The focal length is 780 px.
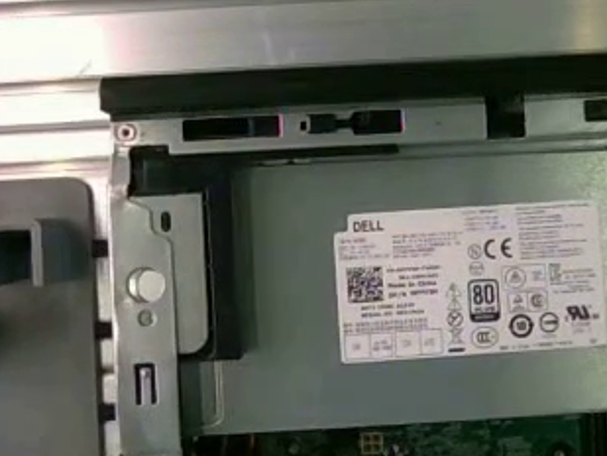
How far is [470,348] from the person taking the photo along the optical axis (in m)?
0.22

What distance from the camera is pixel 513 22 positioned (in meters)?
0.38

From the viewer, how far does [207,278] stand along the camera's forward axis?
0.21 meters

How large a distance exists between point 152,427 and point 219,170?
71 millimetres

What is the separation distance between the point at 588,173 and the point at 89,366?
0.839 feet

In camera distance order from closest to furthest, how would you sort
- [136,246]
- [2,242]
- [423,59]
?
[136,246] → [2,242] → [423,59]

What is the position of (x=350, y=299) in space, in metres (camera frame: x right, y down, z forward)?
(0.014, 0.020, 0.223)

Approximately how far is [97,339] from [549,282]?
23.6cm

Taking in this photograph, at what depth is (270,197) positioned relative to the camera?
222 millimetres

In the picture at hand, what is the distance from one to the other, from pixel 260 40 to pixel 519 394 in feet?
0.74

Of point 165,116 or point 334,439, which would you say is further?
point 334,439

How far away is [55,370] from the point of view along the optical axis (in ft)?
1.24

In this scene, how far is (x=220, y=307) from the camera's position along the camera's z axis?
0.21 metres

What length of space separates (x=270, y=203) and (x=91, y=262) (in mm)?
184

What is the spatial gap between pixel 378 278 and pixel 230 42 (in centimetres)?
19.8

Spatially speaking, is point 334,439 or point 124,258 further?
point 334,439

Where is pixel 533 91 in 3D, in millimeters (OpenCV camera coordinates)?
(64, -38, 212)

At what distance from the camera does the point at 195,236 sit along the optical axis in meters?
0.21

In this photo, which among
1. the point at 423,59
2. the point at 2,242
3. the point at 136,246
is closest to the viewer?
the point at 136,246

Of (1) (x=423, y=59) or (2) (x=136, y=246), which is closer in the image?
(2) (x=136, y=246)

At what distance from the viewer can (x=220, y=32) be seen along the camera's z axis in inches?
14.99

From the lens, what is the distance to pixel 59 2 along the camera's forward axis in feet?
1.25

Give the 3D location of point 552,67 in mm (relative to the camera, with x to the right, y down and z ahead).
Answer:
(69, -44, 211)
